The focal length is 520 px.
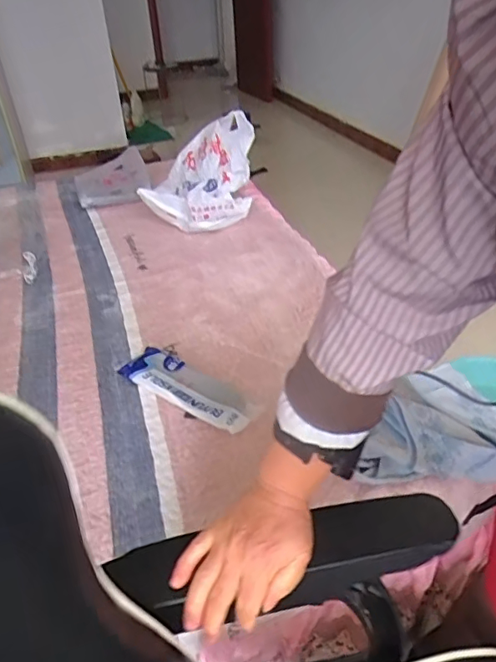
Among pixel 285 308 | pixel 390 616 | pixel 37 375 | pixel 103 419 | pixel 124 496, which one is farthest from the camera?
pixel 285 308

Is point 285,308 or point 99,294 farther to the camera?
point 99,294

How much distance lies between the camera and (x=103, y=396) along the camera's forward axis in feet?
3.402

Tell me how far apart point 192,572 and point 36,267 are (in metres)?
1.255

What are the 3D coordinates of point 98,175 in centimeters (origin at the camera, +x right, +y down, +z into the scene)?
(-60.7, -63.1, 213.8)

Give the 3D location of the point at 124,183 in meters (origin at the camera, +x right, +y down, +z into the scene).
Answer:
(-0.488, -0.580, 2.064)

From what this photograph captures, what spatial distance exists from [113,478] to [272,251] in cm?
86.8

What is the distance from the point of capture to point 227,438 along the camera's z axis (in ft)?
2.984

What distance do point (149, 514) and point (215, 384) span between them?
31.1 centimetres

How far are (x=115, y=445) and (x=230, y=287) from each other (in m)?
0.582

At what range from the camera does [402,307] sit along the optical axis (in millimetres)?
385

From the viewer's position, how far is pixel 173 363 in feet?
3.495

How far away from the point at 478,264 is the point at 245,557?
29.9cm

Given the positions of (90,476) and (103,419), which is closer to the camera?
(90,476)

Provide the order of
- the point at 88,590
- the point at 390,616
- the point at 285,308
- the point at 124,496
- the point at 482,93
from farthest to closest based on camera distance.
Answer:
the point at 285,308 → the point at 124,496 → the point at 390,616 → the point at 88,590 → the point at 482,93

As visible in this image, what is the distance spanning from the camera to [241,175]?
5.968 feet

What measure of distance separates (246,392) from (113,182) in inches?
54.41

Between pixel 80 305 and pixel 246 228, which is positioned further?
pixel 246 228

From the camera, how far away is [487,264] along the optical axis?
0.320 meters

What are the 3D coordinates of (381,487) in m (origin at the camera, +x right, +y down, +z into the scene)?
(0.202, 0.237, 0.795)

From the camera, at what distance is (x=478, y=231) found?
0.307 meters

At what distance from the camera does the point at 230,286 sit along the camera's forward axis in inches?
54.15

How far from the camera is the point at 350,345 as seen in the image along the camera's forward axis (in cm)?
41.4
